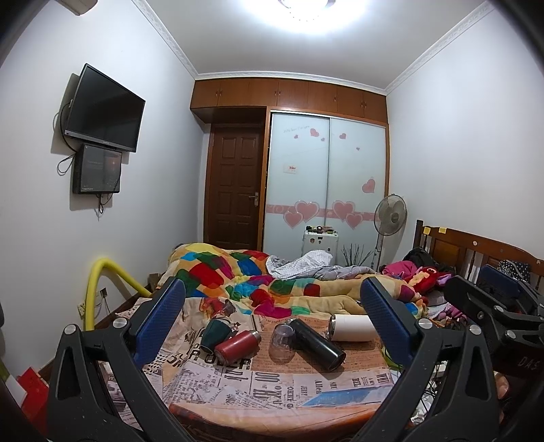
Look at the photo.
From where the picture was taken, the patchwork quilt located at x=252, y=282 is about 108 cm away.
Out of the dark green cup located at x=213, y=332 and the newspaper-print cloth located at x=258, y=377, closest to the camera is the newspaper-print cloth.
The estimated depth of the point at x=316, y=132 from the camera is 229 cm.
The picture puts the white cup located at x=352, y=328 at a depth of 49 cm.
The red flask located at x=237, y=345 has a depth from the camera of 44 cm.
Measured point to point, the black flask located at x=316, y=343 and the dark green cup located at x=213, y=332 are 27 cm apart.
Seen from the camera, the black flask located at x=316, y=343 lies at a depth of 45 cm.
